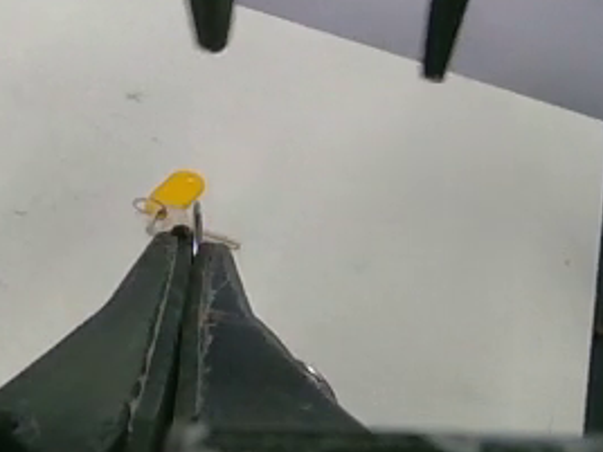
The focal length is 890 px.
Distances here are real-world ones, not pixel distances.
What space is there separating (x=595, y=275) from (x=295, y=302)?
0.631ft

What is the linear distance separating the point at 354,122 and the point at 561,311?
0.20 meters

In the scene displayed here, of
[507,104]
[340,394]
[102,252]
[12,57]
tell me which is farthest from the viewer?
[507,104]

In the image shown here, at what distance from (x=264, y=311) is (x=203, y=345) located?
1.215 feet

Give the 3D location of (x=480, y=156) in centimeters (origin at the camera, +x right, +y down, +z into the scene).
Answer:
(12.3, -4.9, 62.7)

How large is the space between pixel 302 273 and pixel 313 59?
24.6cm

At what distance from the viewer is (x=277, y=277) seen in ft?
1.60

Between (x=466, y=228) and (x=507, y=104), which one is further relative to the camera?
(x=507, y=104)

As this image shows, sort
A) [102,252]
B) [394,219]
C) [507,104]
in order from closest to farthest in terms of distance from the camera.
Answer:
[102,252] < [394,219] < [507,104]

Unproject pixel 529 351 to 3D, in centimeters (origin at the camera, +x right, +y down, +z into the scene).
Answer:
(12.0, 6.6, 48.6)

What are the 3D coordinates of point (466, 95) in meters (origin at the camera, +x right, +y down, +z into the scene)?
(0.127, -0.102, 0.692)

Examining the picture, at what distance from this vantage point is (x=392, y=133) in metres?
0.62

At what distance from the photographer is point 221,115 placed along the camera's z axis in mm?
600

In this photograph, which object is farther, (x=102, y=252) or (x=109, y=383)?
(x=102, y=252)

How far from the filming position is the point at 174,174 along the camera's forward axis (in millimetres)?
539

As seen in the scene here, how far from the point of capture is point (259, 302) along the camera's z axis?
47.1 centimetres

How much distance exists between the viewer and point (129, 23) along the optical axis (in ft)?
2.21

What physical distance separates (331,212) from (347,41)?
0.756ft

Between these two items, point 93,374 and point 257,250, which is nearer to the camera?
point 93,374

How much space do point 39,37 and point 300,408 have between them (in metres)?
0.61

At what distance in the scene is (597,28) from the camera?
712mm

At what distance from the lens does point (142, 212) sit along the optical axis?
506 millimetres

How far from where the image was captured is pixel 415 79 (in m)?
0.69
